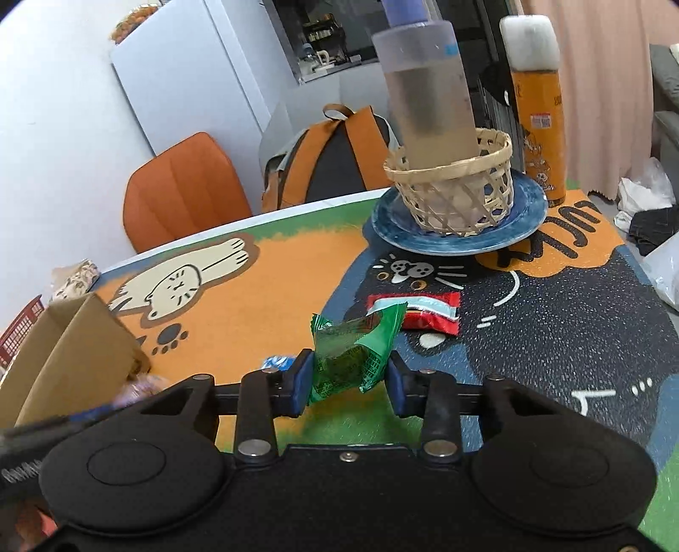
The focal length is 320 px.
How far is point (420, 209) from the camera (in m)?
0.25
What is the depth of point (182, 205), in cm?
101.3
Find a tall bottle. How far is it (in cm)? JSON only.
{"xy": [418, 52], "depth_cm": 17.4}
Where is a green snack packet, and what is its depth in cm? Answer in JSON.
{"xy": [352, 349], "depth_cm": 13.3}
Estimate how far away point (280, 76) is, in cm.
105.2
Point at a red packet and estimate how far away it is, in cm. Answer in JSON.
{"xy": [430, 311], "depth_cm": 20.4}
